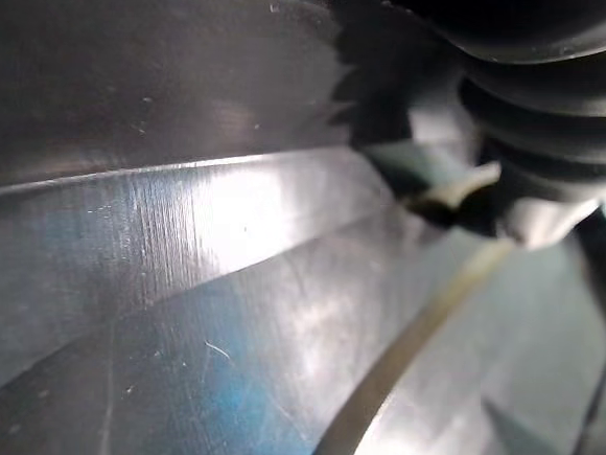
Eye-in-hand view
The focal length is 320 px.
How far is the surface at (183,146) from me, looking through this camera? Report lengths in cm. It's roughly 8.3 cm from the lens.
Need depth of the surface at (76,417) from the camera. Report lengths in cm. Somewhere near 6.3 cm.
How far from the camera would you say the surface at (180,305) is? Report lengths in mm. Somewhere near 79 mm.
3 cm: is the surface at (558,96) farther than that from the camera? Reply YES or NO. YES.
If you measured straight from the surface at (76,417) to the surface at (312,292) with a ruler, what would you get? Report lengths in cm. My estimate is 6.1 cm.
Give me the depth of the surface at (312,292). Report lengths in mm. It's roughly 98 mm from the lens.
